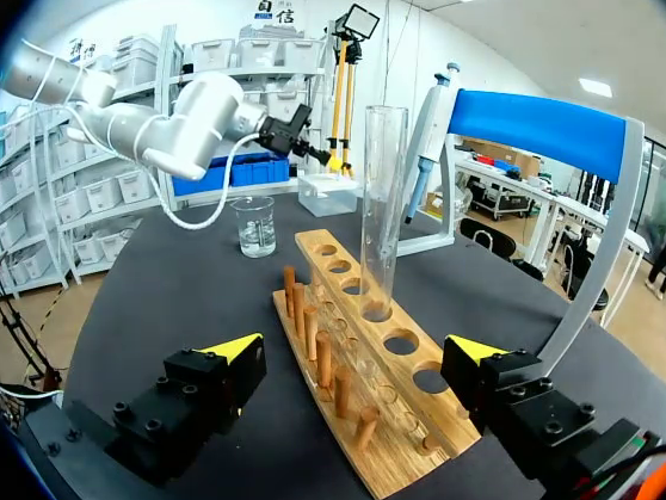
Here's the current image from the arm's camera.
depth reading for the test tube at pixel column 383, row 199 (mm): 119
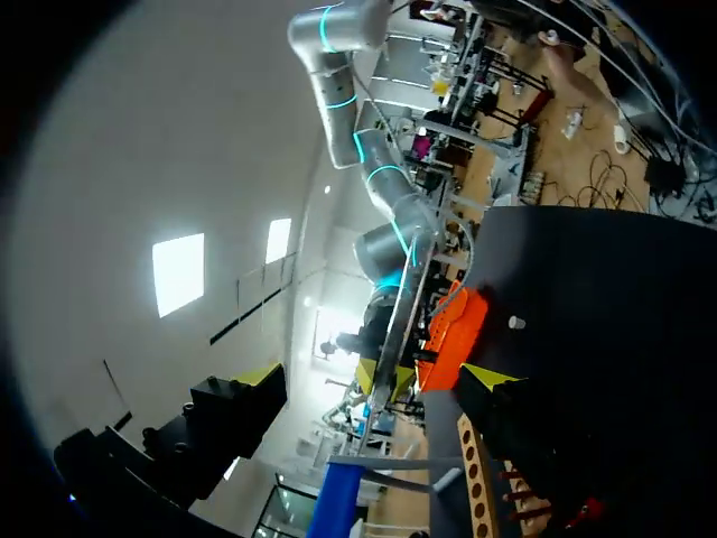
depth reading for the stopper at pixel column 515, row 323 (mm): 341
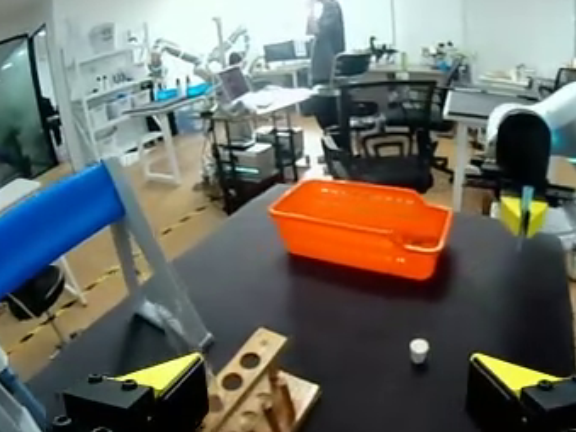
depth reading for the surface at column 522, row 346 (mm): 379
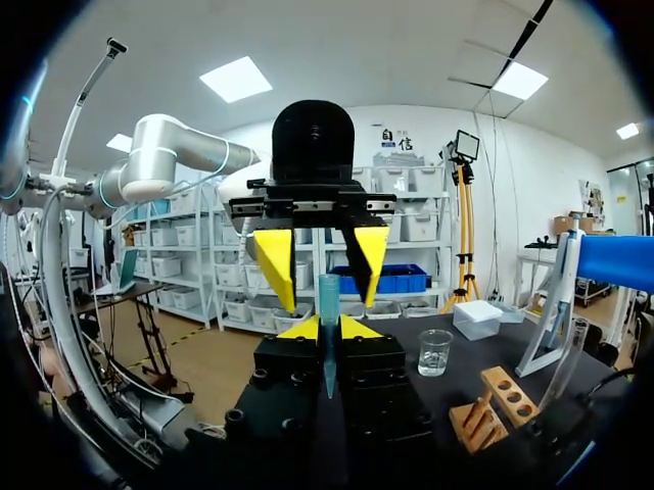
depth reading for the test tube at pixel column 327, row 296 (mm): 112
